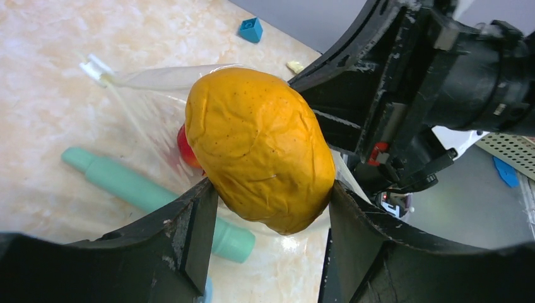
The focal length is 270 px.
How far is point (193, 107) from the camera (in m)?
0.121
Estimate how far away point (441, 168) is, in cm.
33.8
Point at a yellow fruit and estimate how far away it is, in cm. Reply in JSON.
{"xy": [257, 141], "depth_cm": 11.3}
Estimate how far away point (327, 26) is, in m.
0.573
